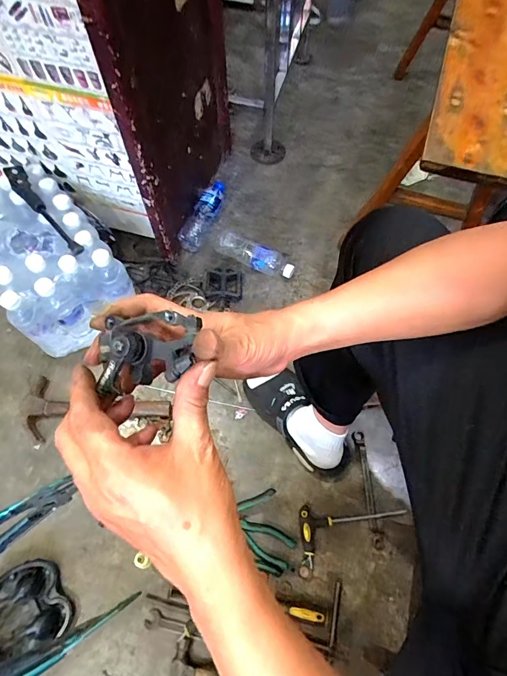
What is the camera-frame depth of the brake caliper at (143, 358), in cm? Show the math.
Edge pixels: (99, 356), (194, 356)
Actual size across the line of sight ~ 7.0 cm
Apparent size = 194 - 99 = 95 px
Focal length ~ 380 px
Depth = focal length * actual size / apparent size = 380 * 7.0 / 95 = 28.0 cm
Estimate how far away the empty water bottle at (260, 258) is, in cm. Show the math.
Edge pixels: (216, 240), (294, 273)
Actual size across the line of sight ~ 21.8 cm
Apparent size = sqrt((294 - 216)**2 + (273 - 240)**2) = 85 px
Depth = focal length * actual size / apparent size = 380 * 21.8 / 85 = 97.5 cm
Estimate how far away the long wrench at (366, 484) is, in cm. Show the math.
Edge pixels: (357, 431), (381, 550)
Actual size across the line of sight ~ 23.4 cm
Apparent size = sqrt((381 - 357)**2 + (550 - 431)**2) = 121 px
Depth = focal length * actual size / apparent size = 380 * 23.4 / 121 = 73.5 cm
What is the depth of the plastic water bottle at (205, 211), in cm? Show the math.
Edge pixels: (222, 182), (185, 250)
Actual size across the line of sight ~ 21.0 cm
Apparent size = sqrt((222 - 185)**2 + (250 - 182)**2) = 77 px
Depth = focal length * actual size / apparent size = 380 * 21.0 / 77 = 103.6 cm
